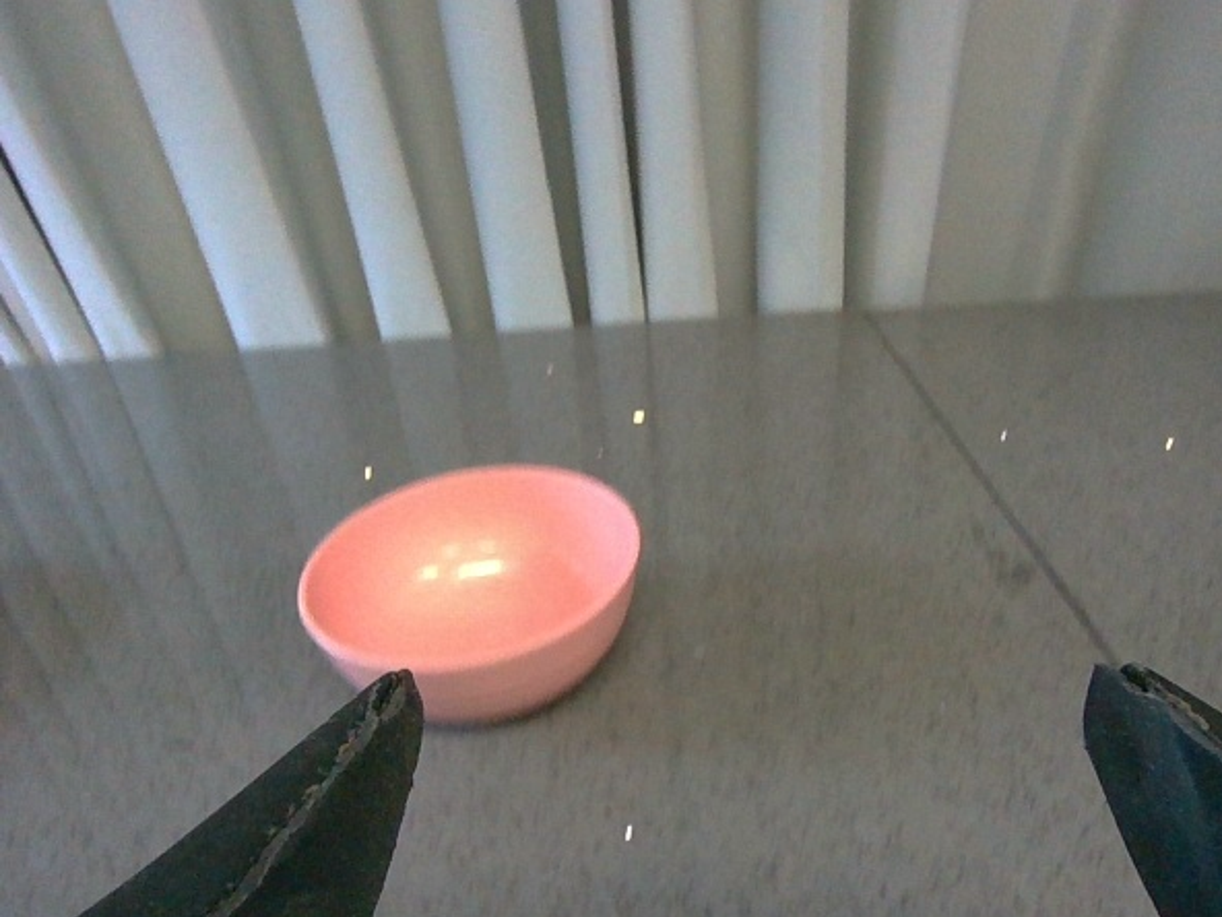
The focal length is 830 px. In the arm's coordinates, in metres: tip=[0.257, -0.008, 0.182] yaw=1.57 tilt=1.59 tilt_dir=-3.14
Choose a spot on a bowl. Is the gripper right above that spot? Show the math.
Bowl: at (471, 587)
Where the gripper would land: below the picture
Error right in the picture ≈ -0.109 m
Error up in the picture ≈ 0.242 m
Picture right, in the arm's axes = (cos(yaw), sin(yaw)) = (cos(1.57), sin(1.57)) = (0.001, 1.000)
Picture up, in the arm's axes = (-sin(yaw), cos(yaw)) = (-1.000, 0.001)
Move = error right × picture right + error up × picture up = -0.109 × (0.001, 1.000) + 0.242 × (-1.000, 0.001) = (-0.242, -0.109) m
Goal = tip + move = (0.257, -0.008) + (-0.242, -0.109) = (0.015, -0.117) m
Distance to move = √((-0.242)² + (-0.109)²) = 0.265 m
Lined up (within 0.02 m)? 0.265 ≥ 0.02, so no
